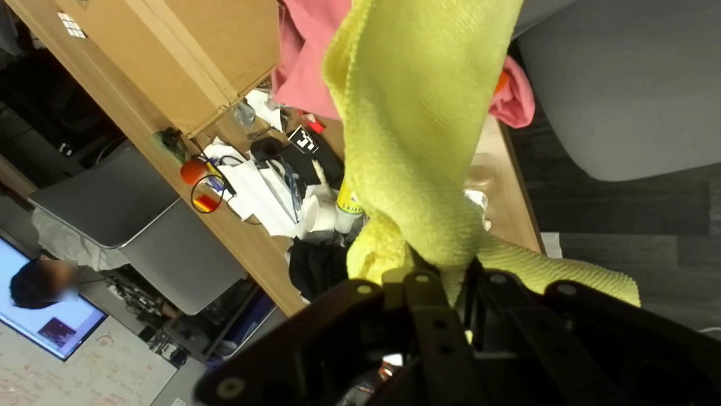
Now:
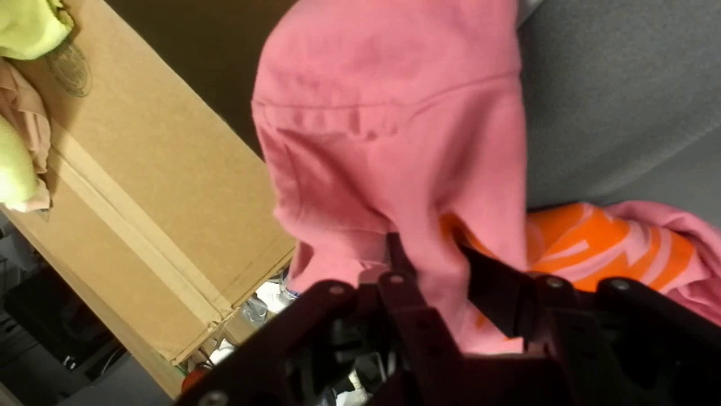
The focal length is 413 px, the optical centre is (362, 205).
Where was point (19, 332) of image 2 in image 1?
[12, 115]
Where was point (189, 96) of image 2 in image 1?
out of view
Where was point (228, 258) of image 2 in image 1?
[237, 58]
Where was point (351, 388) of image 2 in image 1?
[318, 182]
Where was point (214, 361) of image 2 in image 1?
[207, 154]
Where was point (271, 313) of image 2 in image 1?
[258, 118]
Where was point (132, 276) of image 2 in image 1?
[159, 64]
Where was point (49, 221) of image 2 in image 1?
[87, 9]
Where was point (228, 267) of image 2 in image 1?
[237, 65]
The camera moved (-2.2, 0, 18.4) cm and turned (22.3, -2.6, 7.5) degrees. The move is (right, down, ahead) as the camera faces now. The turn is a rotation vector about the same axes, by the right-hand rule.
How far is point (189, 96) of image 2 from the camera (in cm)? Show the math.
In image 1: out of view, so can't triangulate
Depth by eye ≈ 29.0 cm
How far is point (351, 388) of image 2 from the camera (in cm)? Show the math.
In image 1: (318, 182)
Lens distortion: small
Without the rotation = (318, 182) rotated by (-22.3, 2.6, -7.5) degrees = (343, 353)
Parallax in y = 353 - 388 = -35 px
Pixels from centre = 353 - 205 = 148 px
Depth = (focal length * move down - pixels from centre * move ahead) / parallax = (413 * 0 - 148 * 18.4) / (-35) = (0 - 2723.2) / (-35) = -2723.2 / (-35) = 77.8 cm
